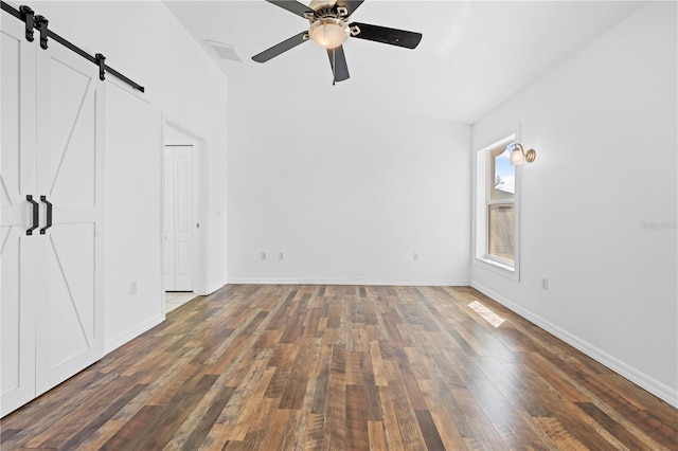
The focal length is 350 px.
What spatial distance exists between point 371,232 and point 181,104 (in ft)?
10.4

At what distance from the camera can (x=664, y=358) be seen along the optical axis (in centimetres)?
209

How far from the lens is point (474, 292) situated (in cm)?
496

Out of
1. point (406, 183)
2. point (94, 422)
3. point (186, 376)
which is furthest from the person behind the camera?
point (406, 183)

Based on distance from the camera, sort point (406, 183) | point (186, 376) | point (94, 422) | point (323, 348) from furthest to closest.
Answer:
point (406, 183) → point (323, 348) → point (186, 376) → point (94, 422)

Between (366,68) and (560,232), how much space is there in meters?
2.75

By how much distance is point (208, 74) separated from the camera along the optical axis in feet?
15.4

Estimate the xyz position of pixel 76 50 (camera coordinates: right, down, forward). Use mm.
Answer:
(-1828, -1222, 2408)

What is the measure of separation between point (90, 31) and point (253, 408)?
115 inches

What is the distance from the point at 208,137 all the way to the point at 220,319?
2.53 meters

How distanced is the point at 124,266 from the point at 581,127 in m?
4.05

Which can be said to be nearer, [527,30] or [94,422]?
[94,422]

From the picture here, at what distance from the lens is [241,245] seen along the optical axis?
5.54 m

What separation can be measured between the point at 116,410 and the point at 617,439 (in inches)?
102

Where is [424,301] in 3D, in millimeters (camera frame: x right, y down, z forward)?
(1101, 978, 4461)

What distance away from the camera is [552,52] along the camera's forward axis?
293cm

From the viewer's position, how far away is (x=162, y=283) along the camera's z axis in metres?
3.59

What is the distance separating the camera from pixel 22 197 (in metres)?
1.98

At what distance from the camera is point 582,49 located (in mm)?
2822

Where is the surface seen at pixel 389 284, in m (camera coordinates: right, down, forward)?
(0.80, 0.94, 5.50)

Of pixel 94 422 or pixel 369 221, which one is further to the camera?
pixel 369 221

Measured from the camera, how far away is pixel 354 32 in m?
2.33
